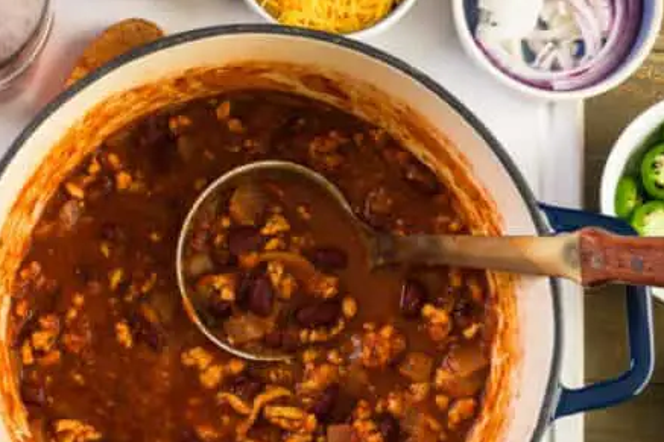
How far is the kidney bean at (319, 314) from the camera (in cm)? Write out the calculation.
Endpoints: (295, 318), (342, 311)
Physical span ≈ 2.1 cm
Span in the image = √((342 − 295)² + (318 − 311)²) = 48 px
Focal length ≈ 1890 px
Depth = focal length × physical span / span in the image = 1890 × 2.1 / 48 = 82.7 cm
